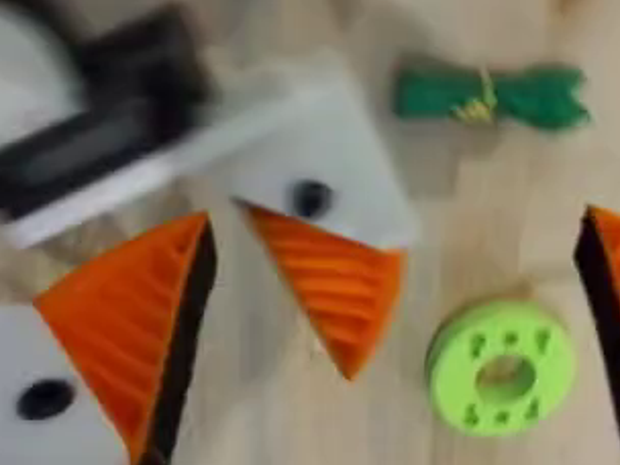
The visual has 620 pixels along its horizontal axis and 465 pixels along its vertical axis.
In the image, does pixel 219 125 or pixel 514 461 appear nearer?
pixel 219 125

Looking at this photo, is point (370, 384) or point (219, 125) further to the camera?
point (370, 384)

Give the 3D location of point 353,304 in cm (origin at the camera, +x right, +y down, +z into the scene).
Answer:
(1.3, 2.1, 21.7)

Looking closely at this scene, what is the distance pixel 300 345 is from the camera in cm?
43.4

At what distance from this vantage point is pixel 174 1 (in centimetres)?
34.7

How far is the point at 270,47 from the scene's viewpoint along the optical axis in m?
0.359

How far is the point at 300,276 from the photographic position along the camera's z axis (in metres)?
0.213

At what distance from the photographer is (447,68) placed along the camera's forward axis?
369 millimetres

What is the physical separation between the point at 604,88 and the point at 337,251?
241 mm

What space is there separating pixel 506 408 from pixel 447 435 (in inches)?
1.95

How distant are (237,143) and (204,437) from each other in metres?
0.318

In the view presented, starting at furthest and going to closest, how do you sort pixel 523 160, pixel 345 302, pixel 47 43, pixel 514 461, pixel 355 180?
pixel 514 461, pixel 523 160, pixel 345 302, pixel 355 180, pixel 47 43

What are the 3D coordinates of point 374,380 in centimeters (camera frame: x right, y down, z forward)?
(3.9, 8.9, 45.0)

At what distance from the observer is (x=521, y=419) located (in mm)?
447

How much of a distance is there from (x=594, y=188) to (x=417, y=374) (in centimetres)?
15.2

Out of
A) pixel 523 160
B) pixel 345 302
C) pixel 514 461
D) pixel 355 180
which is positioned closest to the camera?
pixel 355 180

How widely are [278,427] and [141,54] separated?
327 millimetres

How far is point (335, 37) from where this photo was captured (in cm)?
36.0

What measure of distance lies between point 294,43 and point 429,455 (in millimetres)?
277

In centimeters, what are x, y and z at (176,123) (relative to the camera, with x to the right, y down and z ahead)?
(-3.0, -2.5, 17.6)

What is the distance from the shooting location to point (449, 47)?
366 millimetres

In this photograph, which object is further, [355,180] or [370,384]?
[370,384]

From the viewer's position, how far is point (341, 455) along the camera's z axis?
47.3cm
